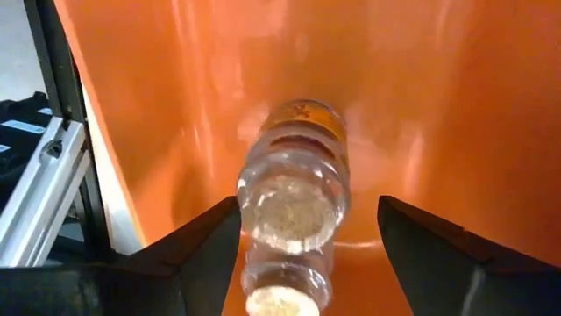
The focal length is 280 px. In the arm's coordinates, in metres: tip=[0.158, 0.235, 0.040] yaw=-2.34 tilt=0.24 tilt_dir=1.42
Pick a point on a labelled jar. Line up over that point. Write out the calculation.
Labelled jar: pixel (293, 179)
Where the gripper would land: (311, 207)
Error right in the picture ≈ -0.005 m
Error up in the picture ≈ 0.018 m
Picture right, in the arm's axes = (cos(yaw), sin(yaw)) = (cos(-2.34), sin(-2.34)) = (-0.696, -0.718)
Picture up, in the arm's axes = (-sin(yaw), cos(yaw)) = (0.718, -0.696)
Move = error right × picture right + error up × picture up = -0.005 × (-0.696, -0.718) + 0.018 × (0.718, -0.696) = (0.016, -0.009) m
New position = tip + move = (0.158, 0.235) + (0.016, -0.009) = (0.174, 0.226) m
Length of the move = √(0.016² + (-0.009)²) = 0.018 m
Lined up already (within 0.02 m)? 0.018 < 0.02, so yes
